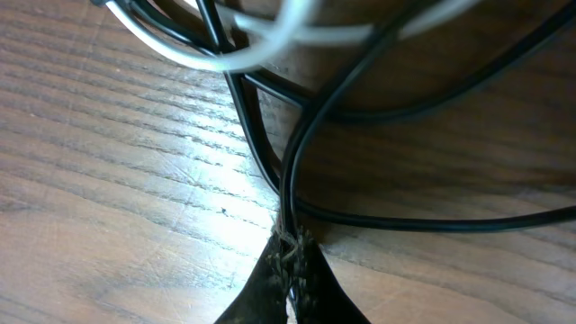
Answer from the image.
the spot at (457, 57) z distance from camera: 6.7 cm
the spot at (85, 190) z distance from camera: 10.3 cm
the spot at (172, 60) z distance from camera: 7.7 cm
